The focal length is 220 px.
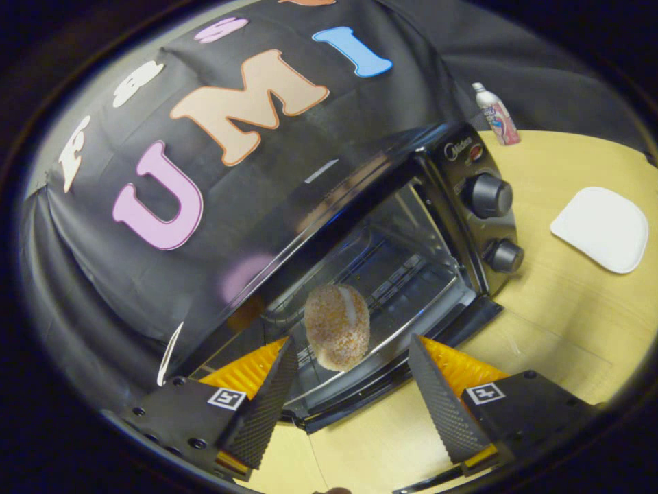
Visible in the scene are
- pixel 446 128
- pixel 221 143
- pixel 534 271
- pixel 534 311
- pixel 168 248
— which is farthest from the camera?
pixel 168 248

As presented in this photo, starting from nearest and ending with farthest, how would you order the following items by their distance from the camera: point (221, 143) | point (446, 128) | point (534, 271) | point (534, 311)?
point (446, 128)
point (534, 311)
point (534, 271)
point (221, 143)

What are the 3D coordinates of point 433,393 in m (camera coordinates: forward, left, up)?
(0.076, -0.047, -0.080)

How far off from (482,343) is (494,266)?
8.9cm

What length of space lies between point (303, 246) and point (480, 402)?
0.369 ft

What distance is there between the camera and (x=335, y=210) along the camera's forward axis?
11.4 cm

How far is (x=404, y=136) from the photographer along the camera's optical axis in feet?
0.487

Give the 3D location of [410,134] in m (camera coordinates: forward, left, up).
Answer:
(0.146, -0.060, 0.102)

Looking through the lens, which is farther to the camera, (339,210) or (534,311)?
(534,311)

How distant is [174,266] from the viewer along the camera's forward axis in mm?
558

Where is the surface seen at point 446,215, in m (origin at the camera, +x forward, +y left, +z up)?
(0.132, -0.076, 0.025)

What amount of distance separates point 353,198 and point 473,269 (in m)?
0.128

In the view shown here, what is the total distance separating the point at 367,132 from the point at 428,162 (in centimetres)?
55.5

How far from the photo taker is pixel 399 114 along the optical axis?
0.555 m

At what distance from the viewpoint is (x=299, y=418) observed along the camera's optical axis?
0.171 meters

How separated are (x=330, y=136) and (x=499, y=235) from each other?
1.752ft

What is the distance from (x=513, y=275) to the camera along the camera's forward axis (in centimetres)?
18.9

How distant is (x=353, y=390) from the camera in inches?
6.94

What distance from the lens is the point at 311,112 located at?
1.641 feet

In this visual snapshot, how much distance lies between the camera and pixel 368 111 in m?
0.533

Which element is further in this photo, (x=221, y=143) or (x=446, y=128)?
(x=221, y=143)

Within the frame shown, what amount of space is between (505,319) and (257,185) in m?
0.590

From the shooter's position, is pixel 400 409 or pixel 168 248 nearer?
pixel 400 409
